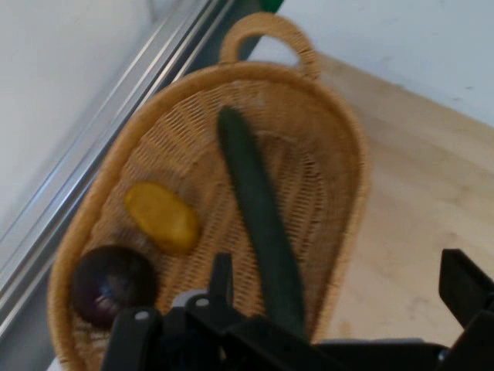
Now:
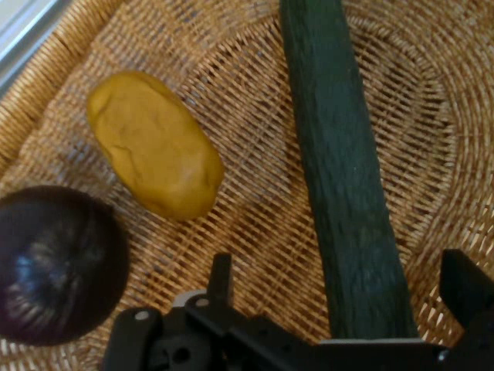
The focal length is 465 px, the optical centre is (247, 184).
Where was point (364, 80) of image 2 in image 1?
[272, 161]
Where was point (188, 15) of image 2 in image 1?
[171, 147]
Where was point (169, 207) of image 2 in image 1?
[172, 243]
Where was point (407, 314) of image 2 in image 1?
[293, 262]
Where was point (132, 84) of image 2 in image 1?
[145, 185]
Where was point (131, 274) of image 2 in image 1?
[159, 294]
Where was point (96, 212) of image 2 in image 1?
[135, 254]
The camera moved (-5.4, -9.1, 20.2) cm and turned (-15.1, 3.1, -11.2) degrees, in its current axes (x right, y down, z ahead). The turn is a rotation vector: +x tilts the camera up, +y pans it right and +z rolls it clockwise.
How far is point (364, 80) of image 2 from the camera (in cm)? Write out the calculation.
Same point in image 1: (272, 161)
Lens distortion: small
Corrected for the turn = (272, 161) rotated by (15.1, -3.1, 11.2) degrees = (264, 38)
Disparity in x = 264 - 364 = -100 px
Pixels from centre = 264 - 247 = 17 px
Depth = (focal length · move right - pixels from centre · move ahead) / disparity = (465 · (-5.4) - 17 · 20.2) / (-100) = (-2511 - 343.4) / (-100) = -2854.4 / (-100) = 28.5 cm
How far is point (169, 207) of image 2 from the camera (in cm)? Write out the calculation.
Same point in image 1: (172, 243)
Lens distortion: small
Corrected for the turn = (172, 243) rotated by (15.1, -3.1, 11.2) degrees = (147, 102)
Disparity in y = 102 - 207 = -105 px
Pixels from centre = 102 - 184 = -82 px
Depth = (focal length · move down - pixels from centre · move ahead) / disparity = (465 · (-9.1) - (-82) · 20.2) / (-105) = (-4231.5 - (-1656.4)) / (-105) = -2575.1 / (-105) = 24.5 cm
